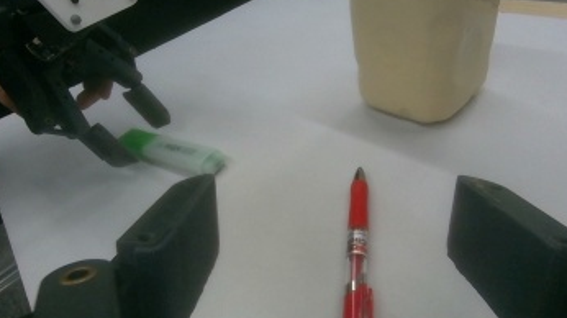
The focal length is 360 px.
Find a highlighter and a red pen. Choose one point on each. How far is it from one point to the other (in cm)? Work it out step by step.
Highlighter: at (176, 151), depth ≈ 29.8 cm
Red pen: at (356, 238), depth ≈ 20.1 cm
Difference across the image ≈ 14.6 cm
Depth difference = 29.8 - 20.1 = 9.7 cm
Total distance = √(difference across the image² + depth difference²) = √(14.6² + 9.7²) = 17.5 cm
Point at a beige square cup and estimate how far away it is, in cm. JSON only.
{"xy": [421, 41], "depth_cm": 23.0}
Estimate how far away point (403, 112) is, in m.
0.280
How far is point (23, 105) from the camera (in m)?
0.236
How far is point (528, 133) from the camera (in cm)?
25.0
